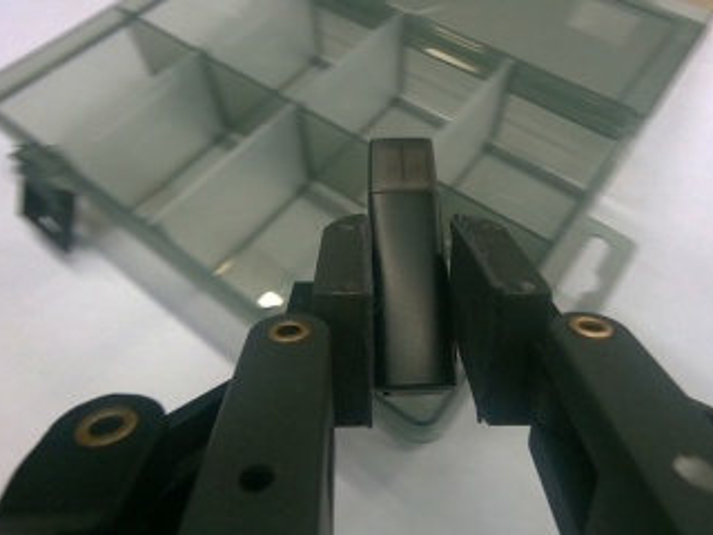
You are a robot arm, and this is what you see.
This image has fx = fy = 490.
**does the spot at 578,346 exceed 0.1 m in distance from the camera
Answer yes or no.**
No.

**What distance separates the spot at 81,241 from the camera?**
I'd estimate 19.1 cm.

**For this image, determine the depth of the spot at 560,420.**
6.9 cm.

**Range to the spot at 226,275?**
That's 18.0 cm.

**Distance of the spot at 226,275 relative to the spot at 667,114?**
20.5 cm

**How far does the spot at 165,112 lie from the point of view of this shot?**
18.5 cm, roughly.

